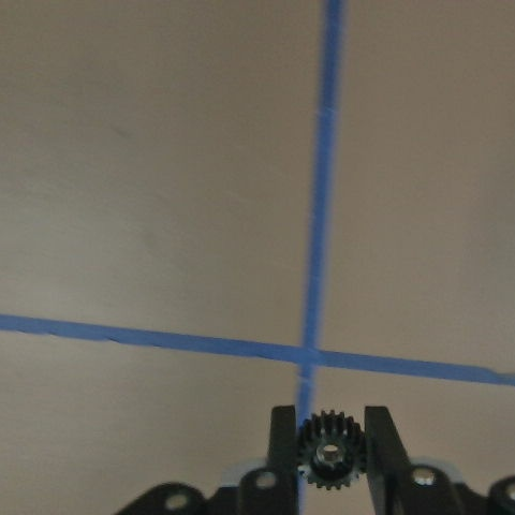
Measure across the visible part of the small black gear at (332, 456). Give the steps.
Actual size ≈ 2.1 cm
Opposite edges: (332, 410), (332, 487)
Size in the image = 487 - 410 = 77 px
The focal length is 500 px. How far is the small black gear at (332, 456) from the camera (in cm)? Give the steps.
Depth = focal length · actual size / size in the image = 500 · 2.1 / 77 = 13.6 cm
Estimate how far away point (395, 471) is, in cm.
11.3
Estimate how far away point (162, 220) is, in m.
0.278
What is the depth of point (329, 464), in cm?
14.0
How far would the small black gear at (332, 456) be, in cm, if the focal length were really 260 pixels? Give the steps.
Depth = focal length · actual size / size in the image = 260 · 2.1 / 77 = 7.1 cm
